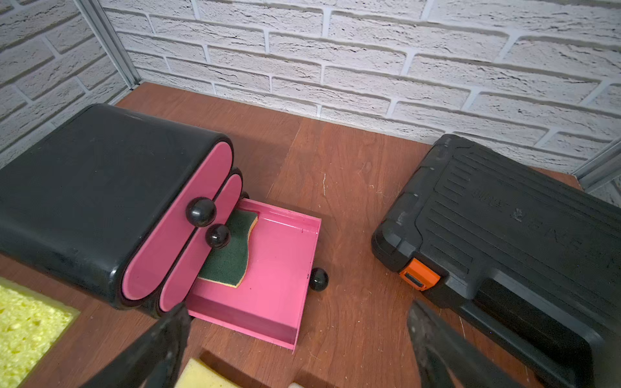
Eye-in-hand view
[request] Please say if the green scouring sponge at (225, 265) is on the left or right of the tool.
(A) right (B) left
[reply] (B) left
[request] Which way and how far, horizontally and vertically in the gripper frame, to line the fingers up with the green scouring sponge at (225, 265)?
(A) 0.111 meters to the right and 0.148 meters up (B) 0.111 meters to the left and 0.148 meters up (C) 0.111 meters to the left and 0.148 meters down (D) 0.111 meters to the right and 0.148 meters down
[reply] (C) 0.111 meters to the left and 0.148 meters down
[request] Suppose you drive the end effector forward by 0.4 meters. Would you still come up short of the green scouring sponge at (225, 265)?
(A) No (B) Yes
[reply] (A) No
